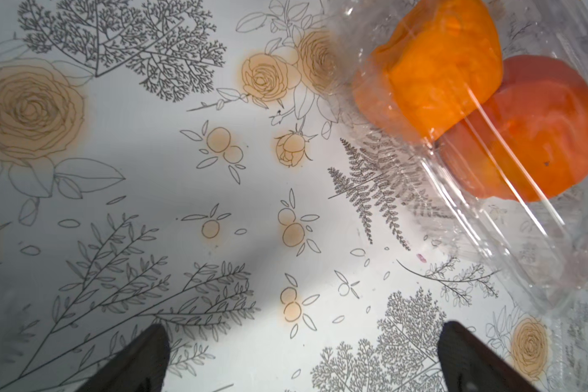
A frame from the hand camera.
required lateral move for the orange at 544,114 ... Right.
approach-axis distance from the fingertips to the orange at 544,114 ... 72mm.
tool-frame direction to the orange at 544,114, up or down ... Up.
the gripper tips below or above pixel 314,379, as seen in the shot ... Above.
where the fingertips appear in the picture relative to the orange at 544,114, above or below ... Below.
